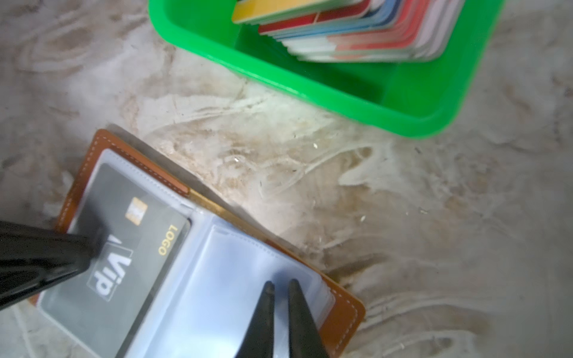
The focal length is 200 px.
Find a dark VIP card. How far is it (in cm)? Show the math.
Position in the image: (100, 303)
Endpoints: (73, 334), (147, 191)
Size in the image = √((147 - 73)² + (334 - 191)²) = 161 px
Actual size ≈ 8.5 cm
Depth = focal length · actual size / size in the image = 200 · 8.5 / 161 = 10.6 cm
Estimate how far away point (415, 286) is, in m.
0.10
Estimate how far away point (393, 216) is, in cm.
9.6
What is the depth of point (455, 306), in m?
0.10
